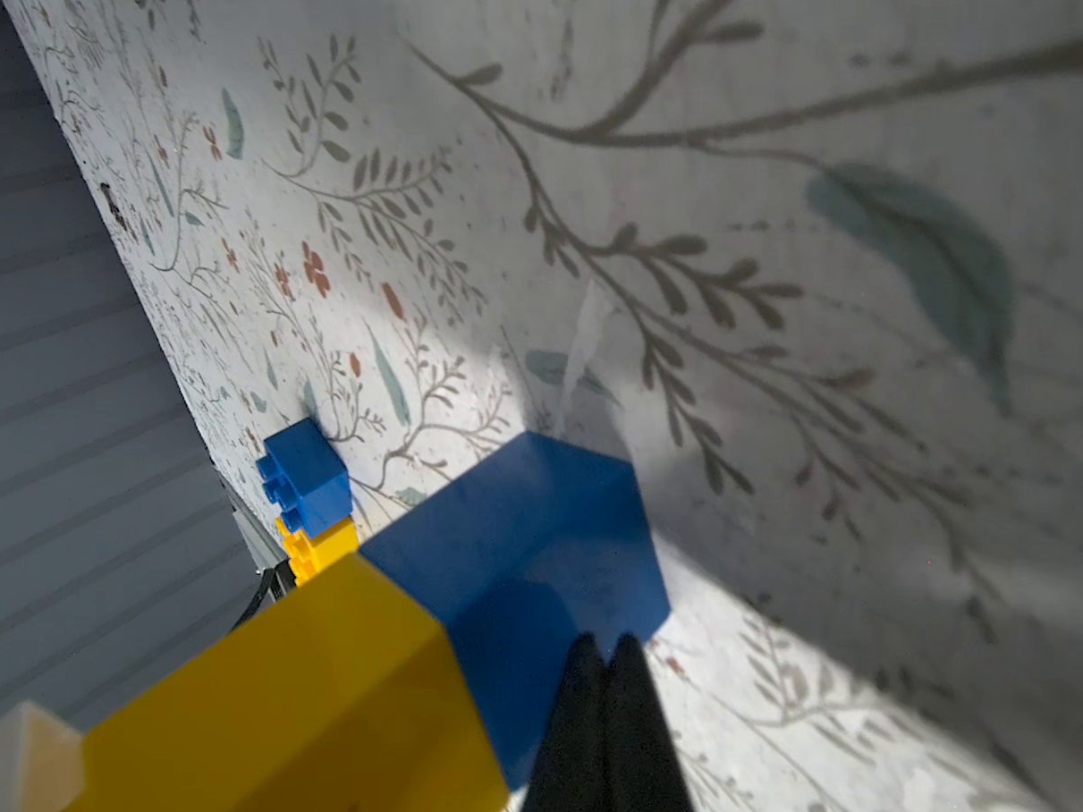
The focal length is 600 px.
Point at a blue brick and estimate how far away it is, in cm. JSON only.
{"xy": [523, 556], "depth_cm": 9.2}
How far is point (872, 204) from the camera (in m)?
0.060
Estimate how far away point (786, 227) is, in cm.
6.7
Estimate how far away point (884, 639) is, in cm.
8.0
